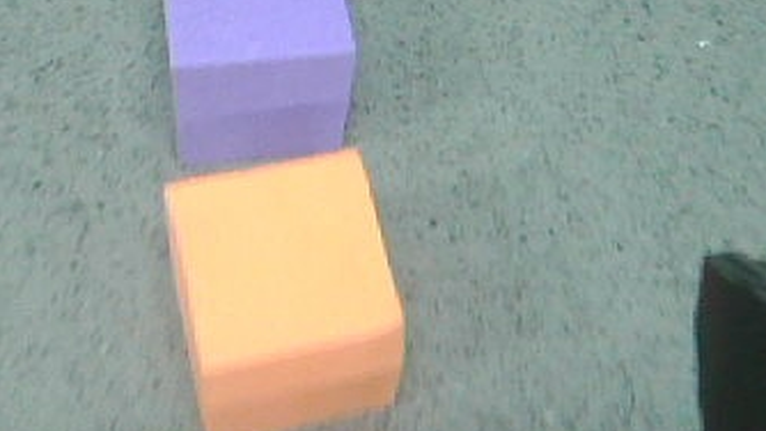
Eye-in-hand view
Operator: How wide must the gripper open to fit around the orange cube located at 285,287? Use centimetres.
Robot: My estimate is 5.8 centimetres.
